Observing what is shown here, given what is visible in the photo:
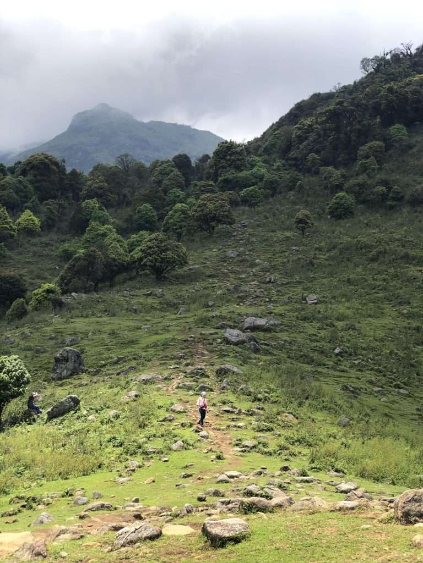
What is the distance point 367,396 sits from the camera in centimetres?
2522

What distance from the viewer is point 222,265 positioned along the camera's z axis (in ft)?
204

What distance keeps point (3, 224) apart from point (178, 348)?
5979 cm

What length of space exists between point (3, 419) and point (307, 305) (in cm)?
3162

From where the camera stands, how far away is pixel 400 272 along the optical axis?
2035 inches

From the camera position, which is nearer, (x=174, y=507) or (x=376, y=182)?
(x=174, y=507)

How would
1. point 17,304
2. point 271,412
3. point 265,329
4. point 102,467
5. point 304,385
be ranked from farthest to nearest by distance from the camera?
point 17,304 → point 265,329 → point 304,385 → point 271,412 → point 102,467

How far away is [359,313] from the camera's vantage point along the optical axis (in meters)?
42.1

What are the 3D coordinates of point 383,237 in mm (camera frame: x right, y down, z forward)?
(25309, -6459, 61656)

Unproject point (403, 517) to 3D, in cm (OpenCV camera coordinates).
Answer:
(382, 471, 833)

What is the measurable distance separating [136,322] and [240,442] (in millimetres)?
27441

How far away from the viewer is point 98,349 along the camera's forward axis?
1325 inches

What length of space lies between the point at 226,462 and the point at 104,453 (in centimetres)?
438

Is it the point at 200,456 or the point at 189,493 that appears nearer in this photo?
the point at 189,493

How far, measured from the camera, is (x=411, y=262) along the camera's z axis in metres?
54.6

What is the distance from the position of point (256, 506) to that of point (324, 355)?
23.9 m

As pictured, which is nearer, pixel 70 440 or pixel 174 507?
pixel 174 507

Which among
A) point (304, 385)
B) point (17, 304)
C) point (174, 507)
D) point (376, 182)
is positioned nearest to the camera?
point (174, 507)

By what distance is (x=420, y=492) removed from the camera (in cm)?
859

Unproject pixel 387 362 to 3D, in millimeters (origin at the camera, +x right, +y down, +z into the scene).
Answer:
(13289, 6093, 31562)

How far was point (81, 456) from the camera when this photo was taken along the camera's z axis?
14305 millimetres

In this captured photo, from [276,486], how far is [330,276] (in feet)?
149

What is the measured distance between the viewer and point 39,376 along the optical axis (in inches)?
1166
